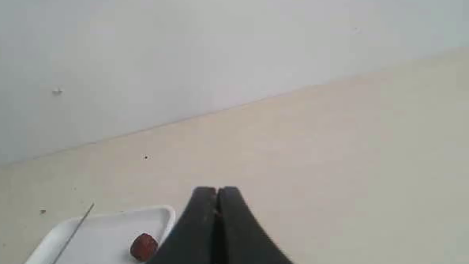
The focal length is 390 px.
- Check the wrist cam and decide if the hand goes up or down to aim at the skewer at pixel (60, 252).
1) up
2) down
- 2)
- How far is it, along the gripper's heading, from the fingertips to the skewer at pixel (60, 252)?
1) 8.9cm
2) 29.6cm
3) 4.9cm
4) 16.2cm
- 2)
- Right or left: which way to slide the gripper toward the skewer at pixel (60, 252)?
1) right
2) left
- 2)
